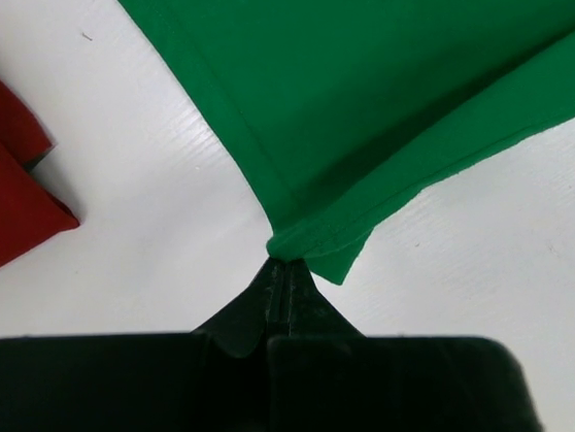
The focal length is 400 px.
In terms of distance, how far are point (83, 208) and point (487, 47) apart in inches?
10.24

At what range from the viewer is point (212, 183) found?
0.253 m

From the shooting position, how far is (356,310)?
27.5 cm

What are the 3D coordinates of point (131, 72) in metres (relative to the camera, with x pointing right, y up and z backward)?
(-0.089, 0.082, -0.234)

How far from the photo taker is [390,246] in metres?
0.255

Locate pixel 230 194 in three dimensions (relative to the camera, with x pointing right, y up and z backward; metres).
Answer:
(-0.035, 0.013, -0.254)

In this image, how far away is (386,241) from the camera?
0.833ft

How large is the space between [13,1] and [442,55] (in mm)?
235

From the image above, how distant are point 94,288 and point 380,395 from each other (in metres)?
0.303

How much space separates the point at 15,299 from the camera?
0.306 metres

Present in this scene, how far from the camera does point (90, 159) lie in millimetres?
257

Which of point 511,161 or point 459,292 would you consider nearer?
point 511,161

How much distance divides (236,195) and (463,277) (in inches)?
6.11

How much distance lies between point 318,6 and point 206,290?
0.191m

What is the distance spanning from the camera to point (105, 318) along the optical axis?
30.2 centimetres

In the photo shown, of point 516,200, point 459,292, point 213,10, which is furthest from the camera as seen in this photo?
point 459,292

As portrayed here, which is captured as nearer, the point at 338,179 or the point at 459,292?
the point at 338,179

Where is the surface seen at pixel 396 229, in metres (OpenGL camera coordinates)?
(0.068, -0.008, -0.250)

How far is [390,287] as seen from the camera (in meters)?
0.266

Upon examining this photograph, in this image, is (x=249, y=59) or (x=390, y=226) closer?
(x=249, y=59)

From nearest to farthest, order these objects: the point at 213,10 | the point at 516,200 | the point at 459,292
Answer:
the point at 213,10, the point at 516,200, the point at 459,292

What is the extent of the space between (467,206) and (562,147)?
60mm

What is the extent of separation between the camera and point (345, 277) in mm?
265
